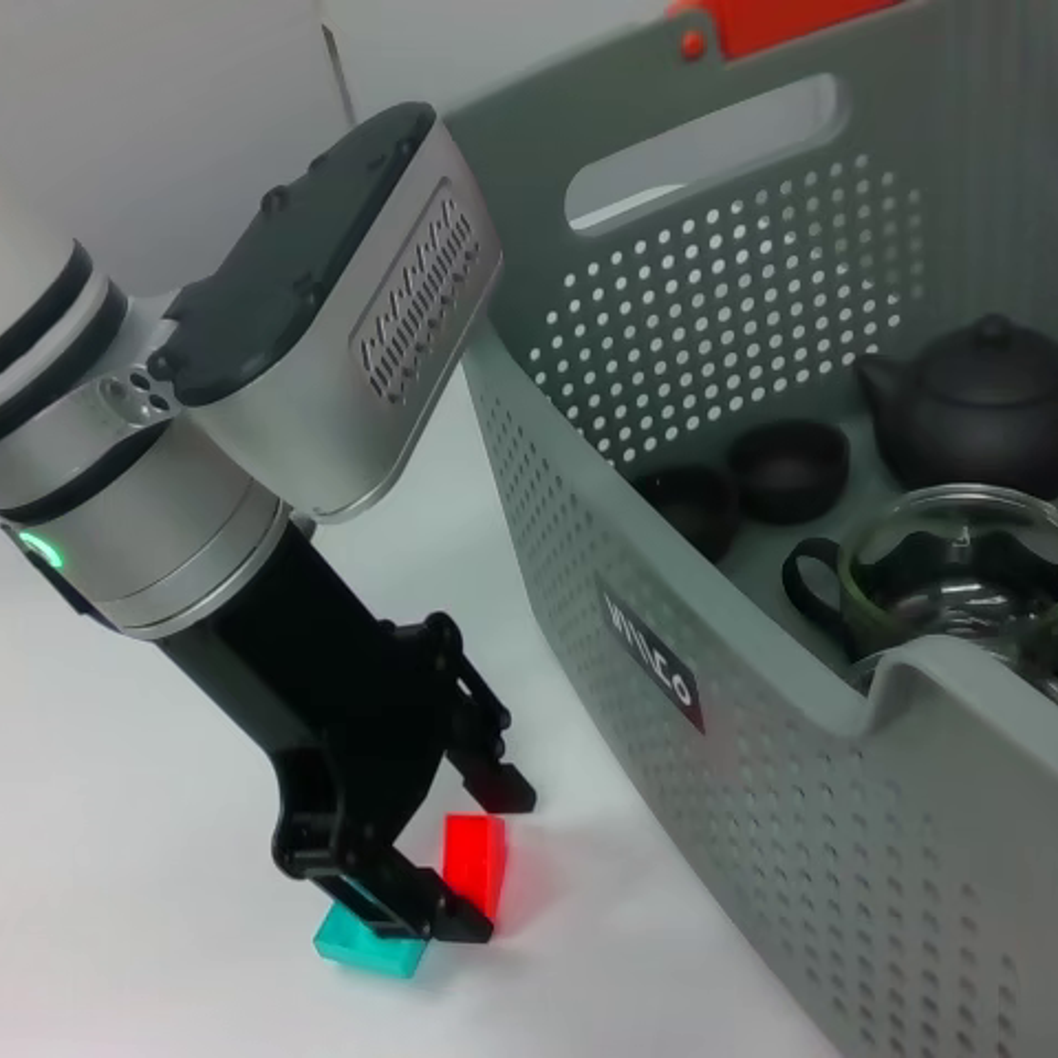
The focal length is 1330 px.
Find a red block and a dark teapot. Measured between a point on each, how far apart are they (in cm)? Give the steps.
Red block: pixel (472, 871), depth ≈ 40.8 cm
Dark teapot: pixel (992, 408), depth ≈ 48.4 cm
Gap in the image plane ≈ 23.9 cm
Depth gap = 48.4 - 40.8 = 7.6 cm
Distance = √(gap in the image plane² + depth gap²) = √(23.9² + 7.6²) = 25.1 cm
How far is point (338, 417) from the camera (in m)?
0.265
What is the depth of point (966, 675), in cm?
20.6
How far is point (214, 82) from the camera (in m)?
0.749
